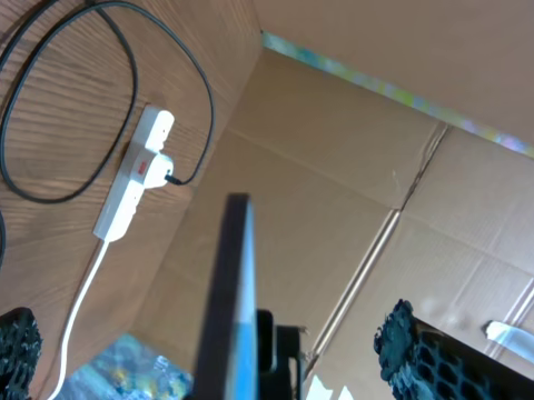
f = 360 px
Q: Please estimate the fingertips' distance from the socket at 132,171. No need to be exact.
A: Distance from the fingertips to the socket at 132,171: 16 inches.
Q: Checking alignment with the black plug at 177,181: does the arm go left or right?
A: To bring the tool in line with the black plug at 177,181, nudge it left.
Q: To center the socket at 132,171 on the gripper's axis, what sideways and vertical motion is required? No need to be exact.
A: To center the socket at 132,171 on the tool axis, the gripper moves 4 inches to the left and 4 inches down.
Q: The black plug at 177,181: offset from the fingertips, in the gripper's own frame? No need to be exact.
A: The hand-frame displacement from the fingertips to the black plug at 177,181 is 2 inches to the left, 5 inches down and 16 inches forward.
